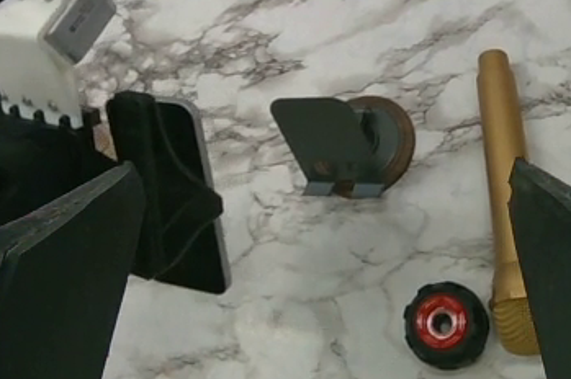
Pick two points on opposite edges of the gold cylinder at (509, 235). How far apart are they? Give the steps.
True size ≈ 23.4 cm
Edges: (498, 49), (516, 354)
Size in pixels = √((516 - 498)² + (354 - 49)²) = 306 px
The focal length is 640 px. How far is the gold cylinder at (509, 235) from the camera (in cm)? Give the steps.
Depth = focal length × true size / size in pixels = 640 × 23.4 / 306 = 48.9 cm
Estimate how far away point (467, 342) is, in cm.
42.7
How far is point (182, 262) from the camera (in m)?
0.471
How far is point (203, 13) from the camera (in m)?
0.719
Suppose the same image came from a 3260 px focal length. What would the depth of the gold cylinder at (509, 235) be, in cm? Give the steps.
Depth = focal length × true size / size in pixels = 3260 × 23.4 / 306 = 249.3 cm
